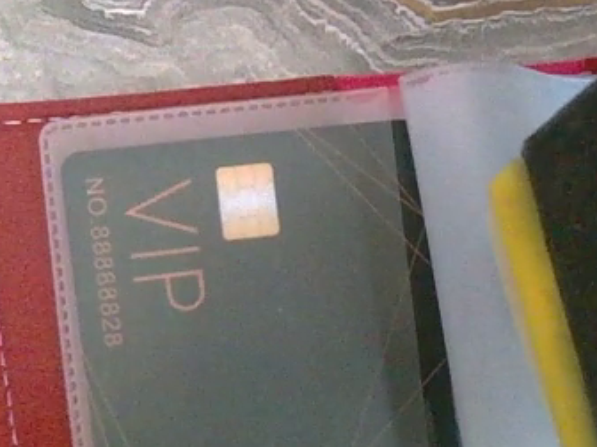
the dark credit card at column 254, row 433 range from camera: 106 mm.
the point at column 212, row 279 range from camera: 110 mm.
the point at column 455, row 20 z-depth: 120 mm.
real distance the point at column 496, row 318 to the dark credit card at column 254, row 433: 42 mm.
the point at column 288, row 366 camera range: 108 mm.
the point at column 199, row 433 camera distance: 106 mm.
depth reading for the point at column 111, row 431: 107 mm.
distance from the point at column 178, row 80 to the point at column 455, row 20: 48 mm.
